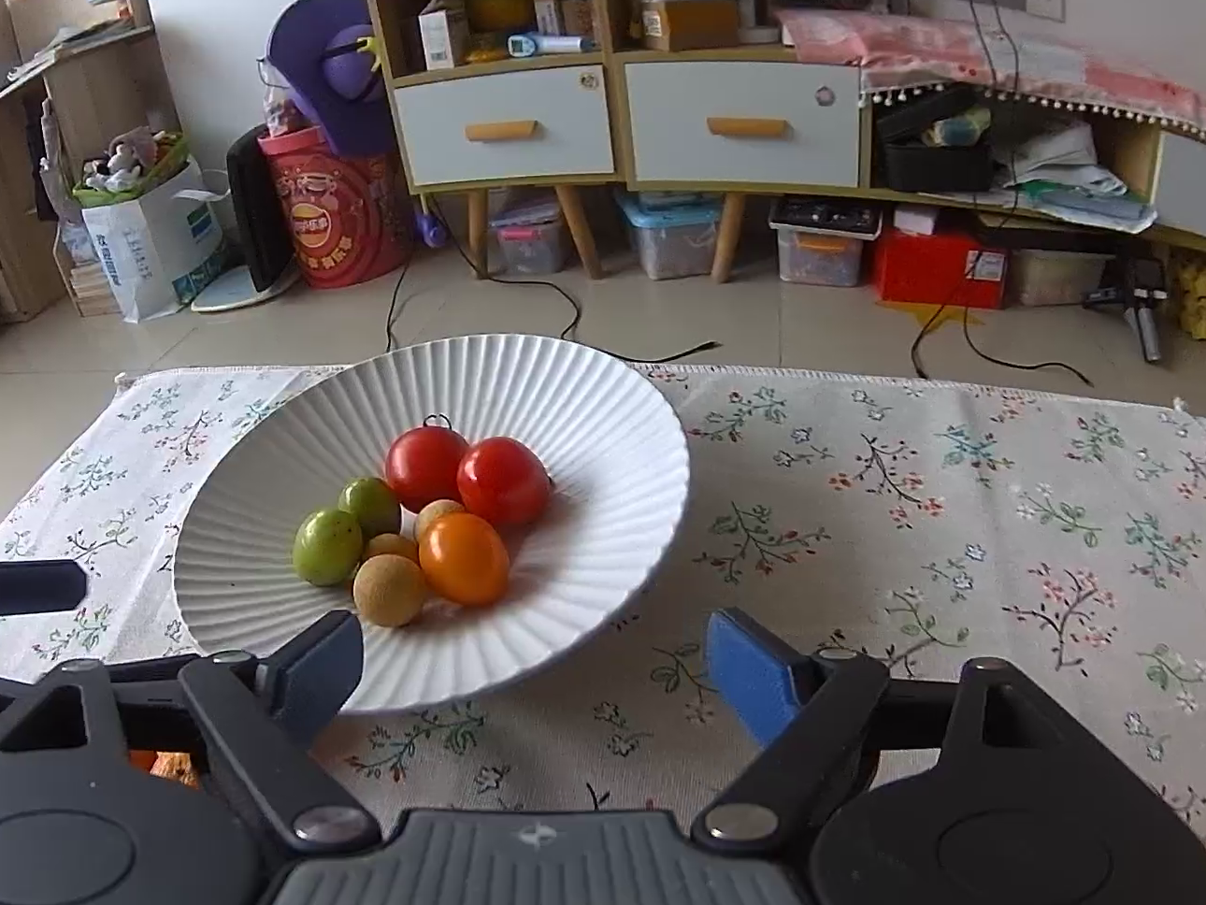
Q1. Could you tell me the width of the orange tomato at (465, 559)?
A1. approx. 3.1 cm

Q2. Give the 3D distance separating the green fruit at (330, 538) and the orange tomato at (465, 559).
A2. approx. 5.4 cm

